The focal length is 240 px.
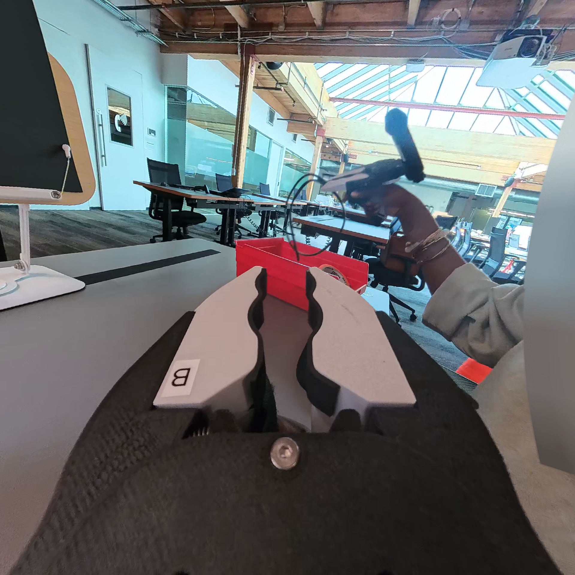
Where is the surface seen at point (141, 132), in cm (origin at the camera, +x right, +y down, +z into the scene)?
(-282.9, -299.1, 466.5)

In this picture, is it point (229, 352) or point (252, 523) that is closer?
point (252, 523)

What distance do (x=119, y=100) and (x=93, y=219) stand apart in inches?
87.79

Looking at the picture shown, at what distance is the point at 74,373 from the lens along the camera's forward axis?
27.4cm

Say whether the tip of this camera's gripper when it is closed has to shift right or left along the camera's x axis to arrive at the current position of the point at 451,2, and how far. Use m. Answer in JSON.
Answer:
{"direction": "right", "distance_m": 1.956}

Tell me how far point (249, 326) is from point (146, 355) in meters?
0.033

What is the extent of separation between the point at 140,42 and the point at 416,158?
243.98 inches

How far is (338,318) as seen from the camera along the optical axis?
9.0 cm

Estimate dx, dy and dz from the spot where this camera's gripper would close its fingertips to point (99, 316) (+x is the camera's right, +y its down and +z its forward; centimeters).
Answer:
(-29.5, 5.6, 23.6)

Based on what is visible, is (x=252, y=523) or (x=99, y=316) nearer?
(x=252, y=523)

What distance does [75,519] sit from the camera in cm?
4.4

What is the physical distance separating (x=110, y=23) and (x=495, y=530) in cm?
623.1

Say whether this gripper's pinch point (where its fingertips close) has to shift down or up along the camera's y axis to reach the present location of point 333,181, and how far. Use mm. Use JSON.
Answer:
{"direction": "up", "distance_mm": 196}

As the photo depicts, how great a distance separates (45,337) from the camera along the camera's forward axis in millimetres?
316

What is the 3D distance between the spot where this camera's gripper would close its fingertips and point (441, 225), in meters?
2.346

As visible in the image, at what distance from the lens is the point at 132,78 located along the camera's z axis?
167.18 inches

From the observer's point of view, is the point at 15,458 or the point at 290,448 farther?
the point at 15,458

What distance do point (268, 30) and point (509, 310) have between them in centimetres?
535.2

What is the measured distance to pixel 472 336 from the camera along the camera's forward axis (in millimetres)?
436

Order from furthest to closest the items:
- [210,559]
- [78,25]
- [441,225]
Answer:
[78,25] > [441,225] > [210,559]

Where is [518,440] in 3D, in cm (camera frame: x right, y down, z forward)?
(20.9, 13.9, 21.9)

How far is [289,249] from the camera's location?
2.458 ft

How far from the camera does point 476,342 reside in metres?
0.433

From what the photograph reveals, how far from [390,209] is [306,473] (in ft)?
1.697

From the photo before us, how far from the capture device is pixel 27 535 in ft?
0.505

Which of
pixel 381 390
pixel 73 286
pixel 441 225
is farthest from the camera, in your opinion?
pixel 441 225

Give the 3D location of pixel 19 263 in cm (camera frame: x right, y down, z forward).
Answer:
(-48.5, -4.2, 43.6)
